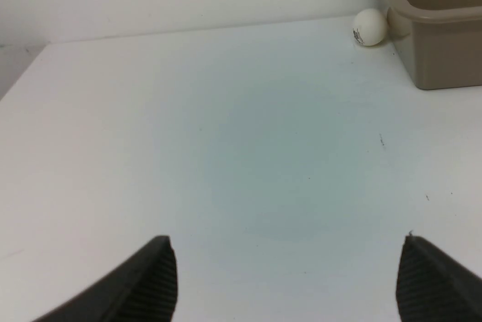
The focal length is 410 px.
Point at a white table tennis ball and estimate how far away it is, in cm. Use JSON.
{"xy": [370, 23], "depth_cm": 46.7}
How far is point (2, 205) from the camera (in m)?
0.347
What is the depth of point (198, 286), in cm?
27.4
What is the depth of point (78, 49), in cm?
55.3
